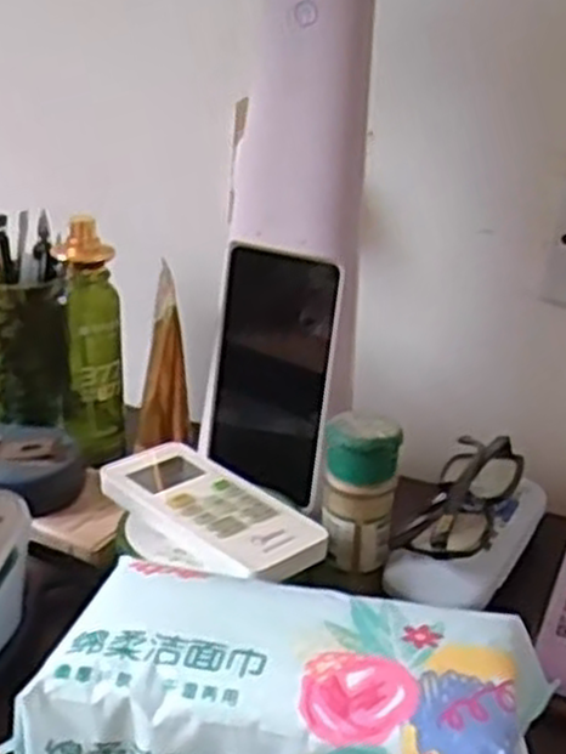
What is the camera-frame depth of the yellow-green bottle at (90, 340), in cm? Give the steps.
Edges: (83, 215), (100, 466)
Actual span across the view ≈ 16.3 cm
Span in the image = √((100 - 83)² + (466 - 215)²) = 252 px
Focal length ≈ 960 px
Distance = focal length × actual span / span in the image = 960 × 16.3 / 252 = 62.1 cm
